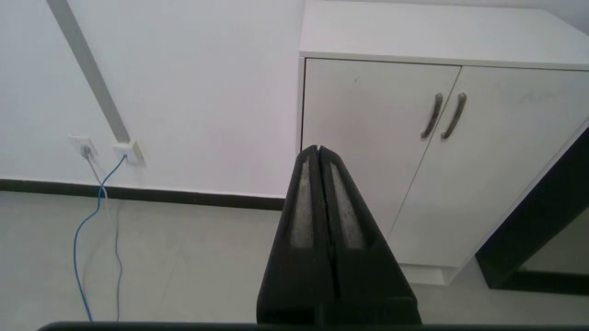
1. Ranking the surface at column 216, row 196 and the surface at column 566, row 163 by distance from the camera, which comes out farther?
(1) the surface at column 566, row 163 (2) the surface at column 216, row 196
2
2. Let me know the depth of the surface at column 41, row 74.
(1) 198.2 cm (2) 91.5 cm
2
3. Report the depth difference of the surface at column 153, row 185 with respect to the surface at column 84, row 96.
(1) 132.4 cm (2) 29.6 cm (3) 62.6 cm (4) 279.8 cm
2
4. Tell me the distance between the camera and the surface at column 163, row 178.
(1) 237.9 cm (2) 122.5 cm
2
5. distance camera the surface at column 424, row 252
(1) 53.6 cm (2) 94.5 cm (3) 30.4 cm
2
